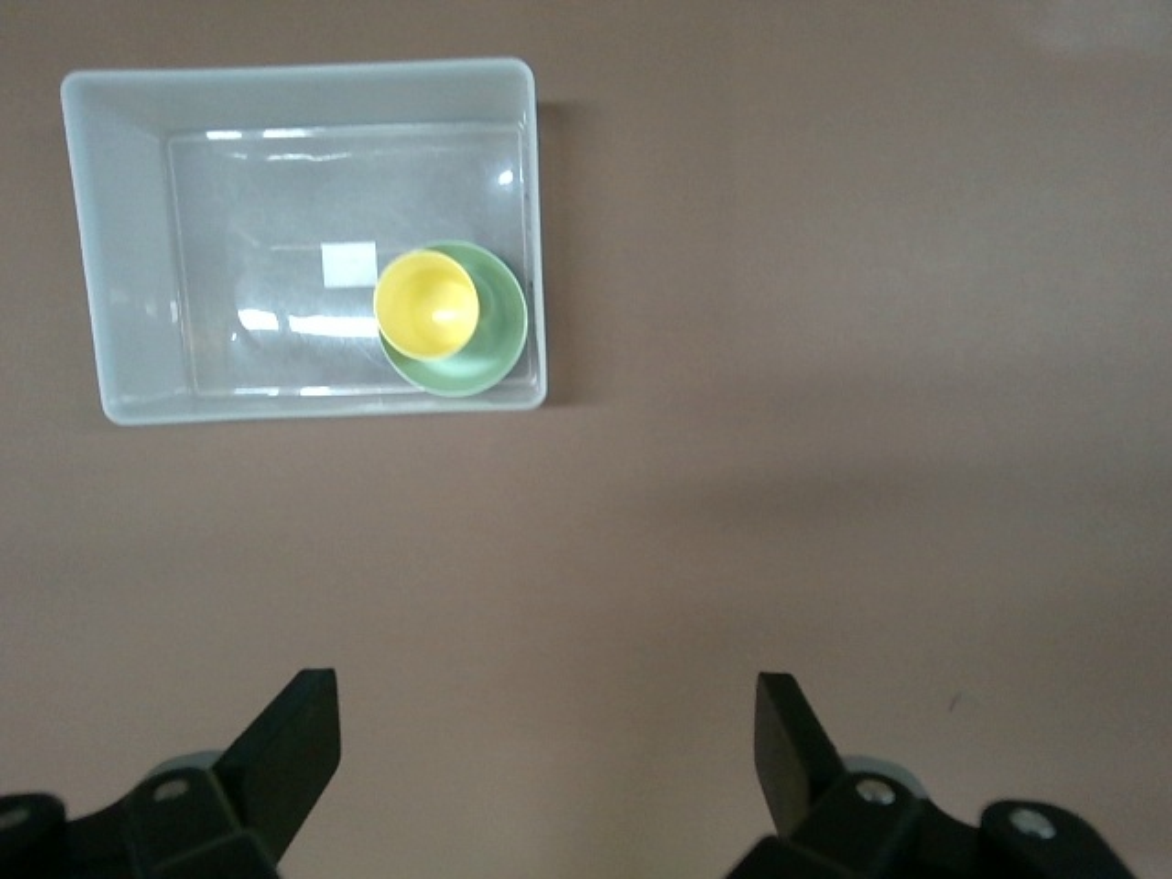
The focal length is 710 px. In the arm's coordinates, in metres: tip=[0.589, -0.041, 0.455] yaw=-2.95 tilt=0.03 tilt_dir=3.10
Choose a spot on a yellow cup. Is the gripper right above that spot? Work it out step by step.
Yellow cup: pixel (425, 293)
Going straight down, the gripper lands at: (565, 469)
Error right in the picture ≈ -0.097 m
Error up in the picture ≈ 0.141 m
Picture right, in the arm's axes = (cos(yaw), sin(yaw)) = (cos(-2.95), sin(-2.95)) = (-0.982, -0.190)
Picture up, in the arm's axes = (-sin(yaw), cos(yaw)) = (0.190, -0.982)
Move = error right · picture right + error up · picture up = -0.097 · (-0.982, -0.190) + 0.141 · (0.190, -0.982) = (0.122, -0.120) m
Goal = tip + move = (0.589, -0.041) + (0.122, -0.120) = (0.711, -0.161) m
Distance to move = √(0.122² + (-0.120)²) = 0.171 m
Lined up (within 0.02 m)? 0.171 ≥ 0.02, so no
